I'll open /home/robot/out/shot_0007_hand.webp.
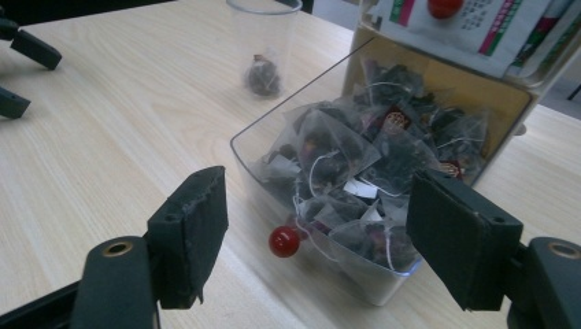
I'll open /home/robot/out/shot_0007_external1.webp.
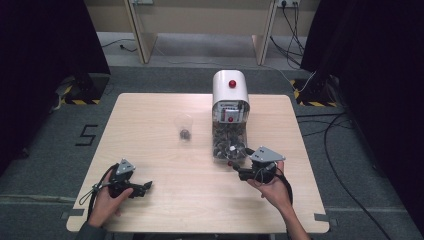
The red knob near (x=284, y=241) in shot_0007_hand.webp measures 0.017 meters across.
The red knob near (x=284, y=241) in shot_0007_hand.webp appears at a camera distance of 0.163 meters.
